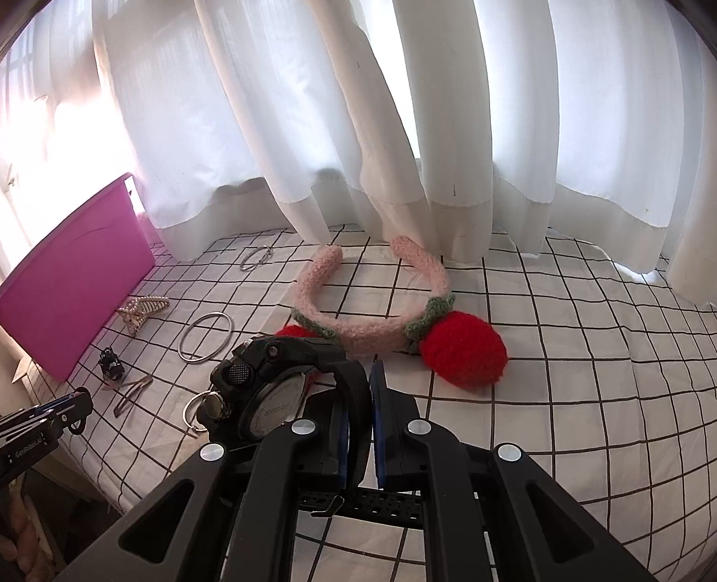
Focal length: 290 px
> How far back from the lens is the spot at pixel x=224, y=197?
(A) 0.433 m (B) 0.710 m
A
> What's the depth to the pink strawberry headband at x=372, y=331?
(A) 0.212 m (B) 0.145 m
A
> Tell me how far into the scene the black watch at x=273, y=388 sits, measured from the camera.
(A) 0.048 m (B) 0.158 m (C) 0.087 m
C
> How far is the spot at pixel x=543, y=321 from me, looking through this camera?
(A) 0.107 m (B) 0.223 m (C) 0.467 m (D) 0.051 m
B
